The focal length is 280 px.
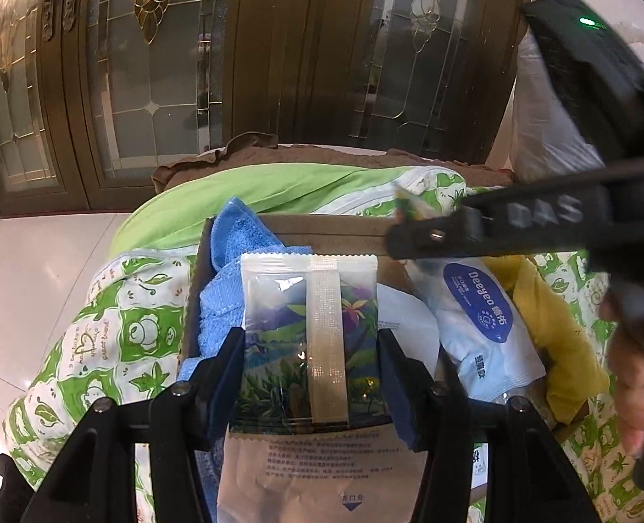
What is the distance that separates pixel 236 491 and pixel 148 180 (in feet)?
3.563

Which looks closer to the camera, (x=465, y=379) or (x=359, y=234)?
(x=465, y=379)

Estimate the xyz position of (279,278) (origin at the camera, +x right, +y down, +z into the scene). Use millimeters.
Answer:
(-19, 8, 126)

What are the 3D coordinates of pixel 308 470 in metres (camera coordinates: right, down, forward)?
(-0.005, 0.085, 0.092)

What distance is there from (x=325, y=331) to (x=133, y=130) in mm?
1025

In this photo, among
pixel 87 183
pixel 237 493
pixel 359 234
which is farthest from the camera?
pixel 87 183

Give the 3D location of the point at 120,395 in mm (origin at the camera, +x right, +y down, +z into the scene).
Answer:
(-117, 79, 121)

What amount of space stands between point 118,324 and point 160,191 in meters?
0.317

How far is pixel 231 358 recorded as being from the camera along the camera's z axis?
0.091 meters

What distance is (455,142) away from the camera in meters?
0.911

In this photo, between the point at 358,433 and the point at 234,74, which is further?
the point at 234,74

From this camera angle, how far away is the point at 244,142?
15.33 inches

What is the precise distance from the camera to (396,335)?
14.4 cm

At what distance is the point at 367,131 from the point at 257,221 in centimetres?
82.0

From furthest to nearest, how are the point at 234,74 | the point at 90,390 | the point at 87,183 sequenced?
the point at 87,183 > the point at 234,74 > the point at 90,390

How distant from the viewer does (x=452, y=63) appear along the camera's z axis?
699 millimetres

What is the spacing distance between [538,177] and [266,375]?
52.5 centimetres

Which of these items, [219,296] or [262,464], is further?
[219,296]

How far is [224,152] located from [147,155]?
2.255 ft

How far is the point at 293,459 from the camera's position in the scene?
0.305ft

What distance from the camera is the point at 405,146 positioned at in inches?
36.13

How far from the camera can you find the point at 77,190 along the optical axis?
0.816 metres

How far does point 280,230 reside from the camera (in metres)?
0.205
